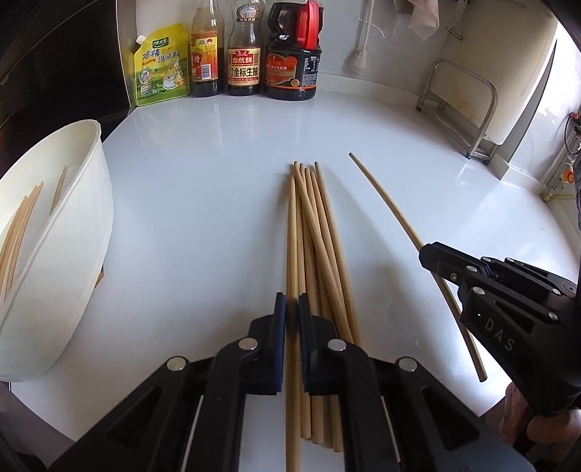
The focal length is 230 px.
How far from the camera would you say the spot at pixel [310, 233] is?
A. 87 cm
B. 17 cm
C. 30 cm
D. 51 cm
B
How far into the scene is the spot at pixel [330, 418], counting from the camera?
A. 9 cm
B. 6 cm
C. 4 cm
A
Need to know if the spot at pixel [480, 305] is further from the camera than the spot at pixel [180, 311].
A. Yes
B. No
B
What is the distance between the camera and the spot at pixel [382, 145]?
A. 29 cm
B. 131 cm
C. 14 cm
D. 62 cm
A
